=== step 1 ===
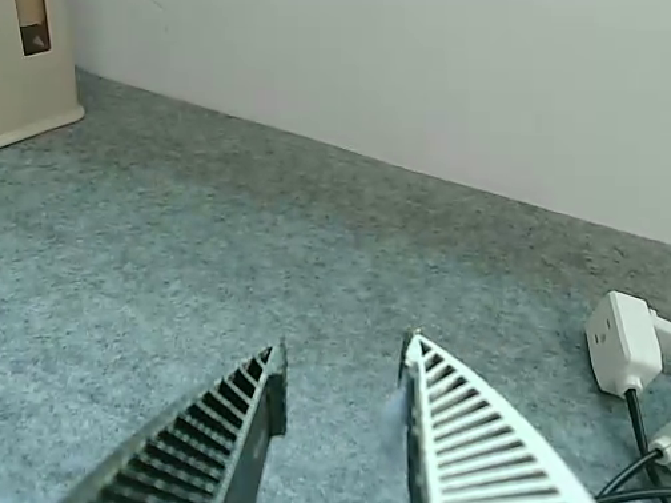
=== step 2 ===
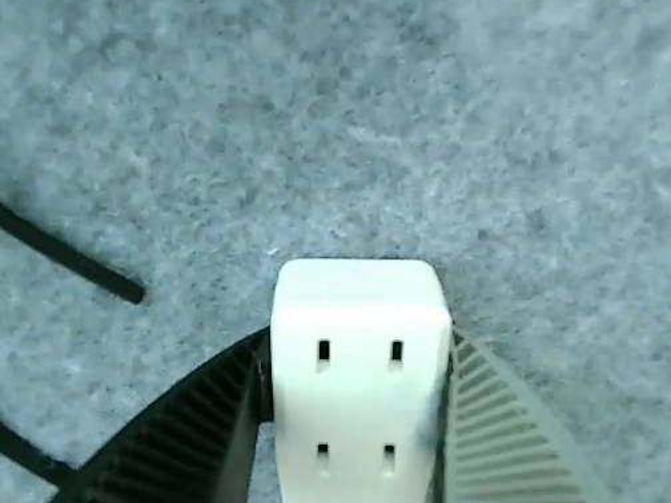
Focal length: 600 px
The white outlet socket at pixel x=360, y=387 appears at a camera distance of 11.3 centimetres.
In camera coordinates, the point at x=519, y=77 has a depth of 10.5 centimetres.
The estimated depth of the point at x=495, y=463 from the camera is 9.1 centimetres.
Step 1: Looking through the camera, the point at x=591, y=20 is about 40.7 centimetres away.
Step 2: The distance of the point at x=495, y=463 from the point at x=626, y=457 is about 6.5 centimetres.
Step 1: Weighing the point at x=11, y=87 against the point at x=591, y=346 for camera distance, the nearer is the point at x=591, y=346.
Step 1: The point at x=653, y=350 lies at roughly 29.2 centimetres from the camera.
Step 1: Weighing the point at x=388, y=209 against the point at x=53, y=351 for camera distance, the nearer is the point at x=53, y=351.
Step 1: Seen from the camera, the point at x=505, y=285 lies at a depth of 37.0 centimetres.
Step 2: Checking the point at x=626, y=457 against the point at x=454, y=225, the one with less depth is the point at x=454, y=225.
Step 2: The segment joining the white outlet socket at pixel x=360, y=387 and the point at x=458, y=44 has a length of 6.3 centimetres.
